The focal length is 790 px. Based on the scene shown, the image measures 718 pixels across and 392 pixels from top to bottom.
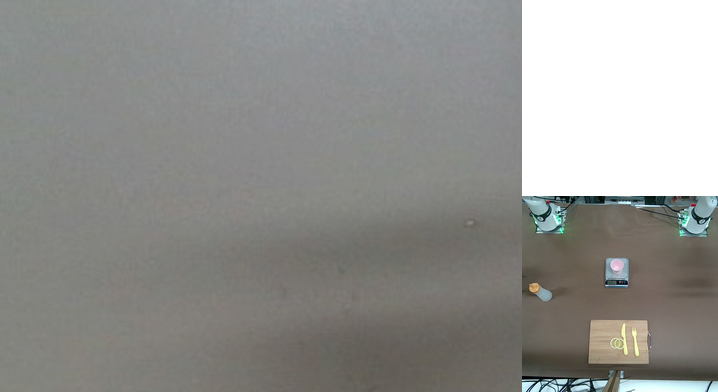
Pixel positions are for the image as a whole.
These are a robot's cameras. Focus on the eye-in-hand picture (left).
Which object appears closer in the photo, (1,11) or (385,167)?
(385,167)

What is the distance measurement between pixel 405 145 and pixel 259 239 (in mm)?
111

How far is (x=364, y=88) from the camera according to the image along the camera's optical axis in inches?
18.95

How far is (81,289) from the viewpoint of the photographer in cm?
54.3

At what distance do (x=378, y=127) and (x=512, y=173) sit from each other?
8.8 cm

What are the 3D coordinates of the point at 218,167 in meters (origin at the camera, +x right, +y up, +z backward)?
(-0.025, 0.018, -0.509)

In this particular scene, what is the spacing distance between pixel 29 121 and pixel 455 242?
282 mm

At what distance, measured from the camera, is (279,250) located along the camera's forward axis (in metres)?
0.51

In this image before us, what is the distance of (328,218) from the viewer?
0.50m

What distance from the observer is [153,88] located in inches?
20.06

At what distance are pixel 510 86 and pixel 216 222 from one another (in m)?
0.20

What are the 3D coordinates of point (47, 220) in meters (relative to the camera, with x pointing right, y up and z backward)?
(-0.135, -0.015, -0.539)

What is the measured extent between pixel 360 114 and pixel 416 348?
0.15 metres

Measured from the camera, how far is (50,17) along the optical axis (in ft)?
1.69

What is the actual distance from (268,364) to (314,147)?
0.482ft

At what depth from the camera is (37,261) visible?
0.55 m

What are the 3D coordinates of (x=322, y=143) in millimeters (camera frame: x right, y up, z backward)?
(39, 33, -493)

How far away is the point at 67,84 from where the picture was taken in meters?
0.52

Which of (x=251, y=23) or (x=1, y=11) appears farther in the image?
(x=1, y=11)

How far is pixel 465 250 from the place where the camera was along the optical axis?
1.591ft
